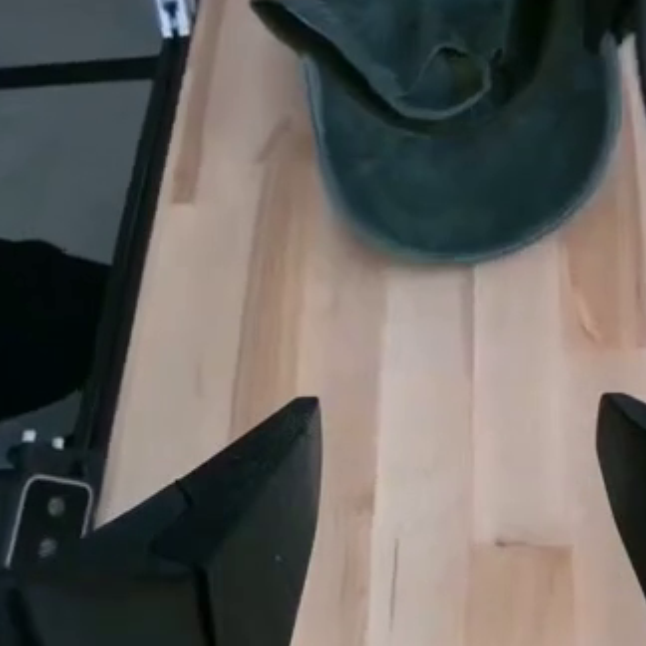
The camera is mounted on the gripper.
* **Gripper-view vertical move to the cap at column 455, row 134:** Up
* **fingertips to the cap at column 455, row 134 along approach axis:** 11 inches
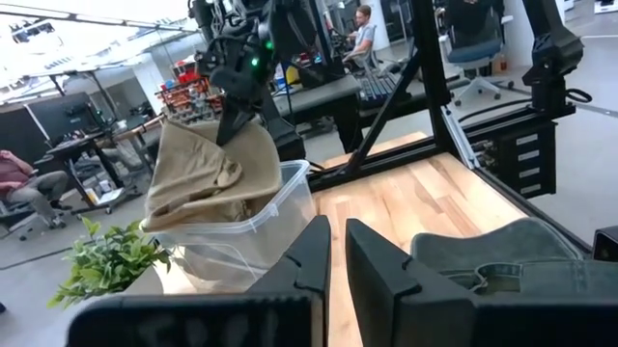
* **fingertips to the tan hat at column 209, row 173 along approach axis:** 14 inches
